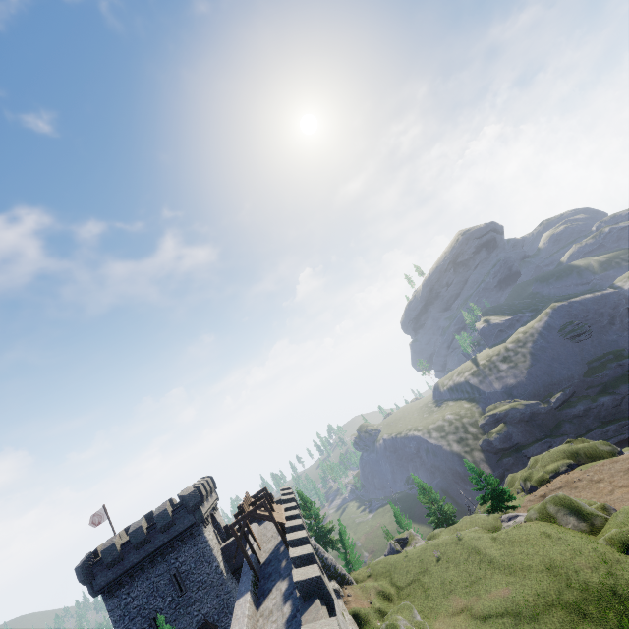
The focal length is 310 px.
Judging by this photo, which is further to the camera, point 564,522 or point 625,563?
point 564,522

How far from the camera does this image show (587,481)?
42.3 meters

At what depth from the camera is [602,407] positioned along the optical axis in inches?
2960

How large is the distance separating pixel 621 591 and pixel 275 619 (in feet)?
75.0

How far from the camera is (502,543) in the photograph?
30094mm

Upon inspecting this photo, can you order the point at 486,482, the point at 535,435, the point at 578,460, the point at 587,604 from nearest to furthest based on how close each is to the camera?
the point at 587,604
the point at 486,482
the point at 578,460
the point at 535,435

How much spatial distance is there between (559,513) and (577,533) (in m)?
2.89

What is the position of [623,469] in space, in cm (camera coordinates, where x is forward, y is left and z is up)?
(4041, -3971, -1989)

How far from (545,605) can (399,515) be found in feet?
96.8

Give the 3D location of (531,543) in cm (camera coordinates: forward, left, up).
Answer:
(2825, -1947, -2061)

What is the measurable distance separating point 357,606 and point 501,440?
206 ft

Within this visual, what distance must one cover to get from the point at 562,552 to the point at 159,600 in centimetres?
3567

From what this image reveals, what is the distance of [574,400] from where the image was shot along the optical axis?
79938 millimetres

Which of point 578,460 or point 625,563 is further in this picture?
point 578,460

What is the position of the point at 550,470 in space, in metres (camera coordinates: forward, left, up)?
(48.44, -36.40, -23.99)

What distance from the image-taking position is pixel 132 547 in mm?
30203

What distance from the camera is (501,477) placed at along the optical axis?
252ft

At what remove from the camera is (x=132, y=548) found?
30.2 m

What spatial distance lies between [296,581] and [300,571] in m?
0.93

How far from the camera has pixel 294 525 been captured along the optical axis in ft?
76.8

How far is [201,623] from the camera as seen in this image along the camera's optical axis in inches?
1156

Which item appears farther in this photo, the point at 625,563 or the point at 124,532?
the point at 124,532

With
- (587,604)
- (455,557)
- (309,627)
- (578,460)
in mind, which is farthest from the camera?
(578,460)
